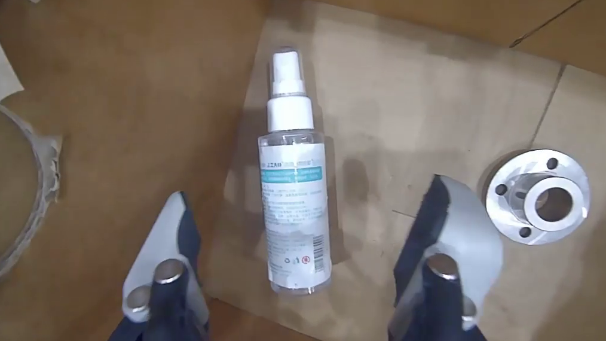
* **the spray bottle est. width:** 0.036 meters
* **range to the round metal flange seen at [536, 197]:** 0.148 meters
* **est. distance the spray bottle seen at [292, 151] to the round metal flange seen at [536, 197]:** 0.134 meters
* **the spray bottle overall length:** 0.137 meters
